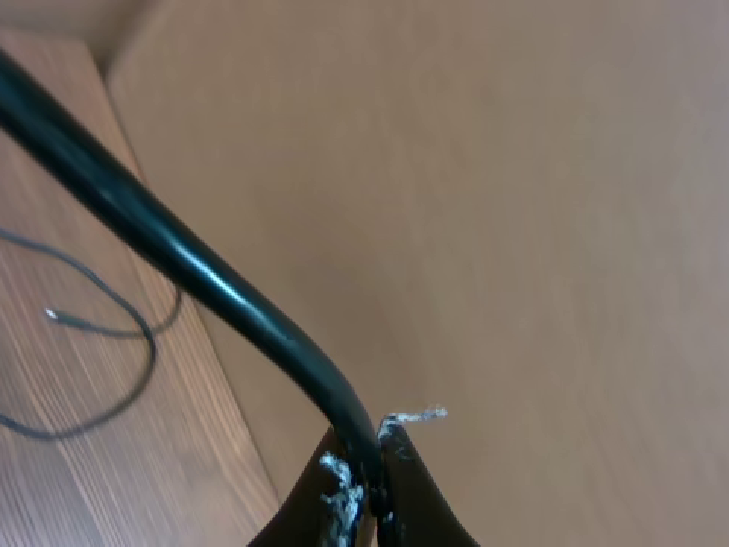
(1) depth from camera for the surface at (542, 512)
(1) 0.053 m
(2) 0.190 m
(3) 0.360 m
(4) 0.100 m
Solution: 3
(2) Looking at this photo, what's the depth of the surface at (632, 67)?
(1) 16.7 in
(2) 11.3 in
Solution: 2
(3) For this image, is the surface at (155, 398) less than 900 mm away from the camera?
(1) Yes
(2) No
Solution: 1
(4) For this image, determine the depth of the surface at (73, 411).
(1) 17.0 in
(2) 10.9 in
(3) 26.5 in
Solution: 1
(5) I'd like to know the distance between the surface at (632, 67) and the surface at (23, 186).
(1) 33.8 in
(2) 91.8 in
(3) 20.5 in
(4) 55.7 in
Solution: 3
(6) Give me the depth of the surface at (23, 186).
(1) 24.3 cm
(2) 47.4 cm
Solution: 2
